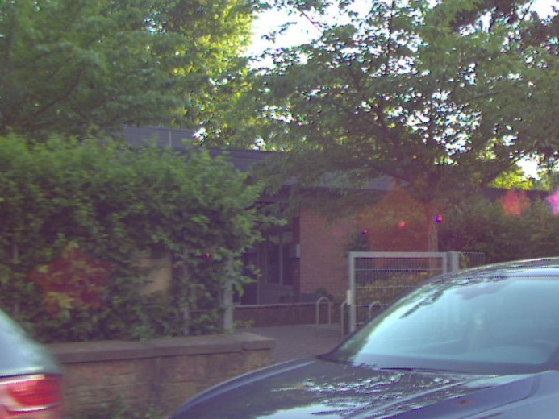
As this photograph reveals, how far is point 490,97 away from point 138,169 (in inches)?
330

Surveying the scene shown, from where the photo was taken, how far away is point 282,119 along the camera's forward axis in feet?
45.4

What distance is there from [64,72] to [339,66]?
4371 mm

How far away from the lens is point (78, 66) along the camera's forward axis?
9.84m

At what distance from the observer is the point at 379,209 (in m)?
14.2

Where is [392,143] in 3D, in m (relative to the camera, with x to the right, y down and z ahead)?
(1.95, -1.10, 13.78)

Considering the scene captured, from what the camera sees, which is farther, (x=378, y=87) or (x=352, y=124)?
(x=352, y=124)

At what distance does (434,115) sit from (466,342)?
9.57 metres

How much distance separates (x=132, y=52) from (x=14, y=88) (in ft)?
5.07

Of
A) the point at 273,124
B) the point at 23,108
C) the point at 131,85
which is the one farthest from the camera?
the point at 273,124

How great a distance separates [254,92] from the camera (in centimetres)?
1476

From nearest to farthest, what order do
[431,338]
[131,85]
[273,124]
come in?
[431,338] < [131,85] < [273,124]

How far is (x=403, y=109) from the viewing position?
13.1 meters

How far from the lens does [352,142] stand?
13947mm

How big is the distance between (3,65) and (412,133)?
6720mm

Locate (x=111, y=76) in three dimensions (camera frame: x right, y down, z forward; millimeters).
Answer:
(-2642, -2018, 12591)

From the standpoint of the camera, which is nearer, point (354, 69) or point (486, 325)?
point (486, 325)

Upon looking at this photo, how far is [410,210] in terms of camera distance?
1657 cm

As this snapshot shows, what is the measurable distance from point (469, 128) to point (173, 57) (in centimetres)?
499

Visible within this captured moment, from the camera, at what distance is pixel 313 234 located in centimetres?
2077

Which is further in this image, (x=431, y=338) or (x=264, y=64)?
(x=264, y=64)

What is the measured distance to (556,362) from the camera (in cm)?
305

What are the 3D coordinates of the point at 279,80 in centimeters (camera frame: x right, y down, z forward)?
(0, -195, 1255)
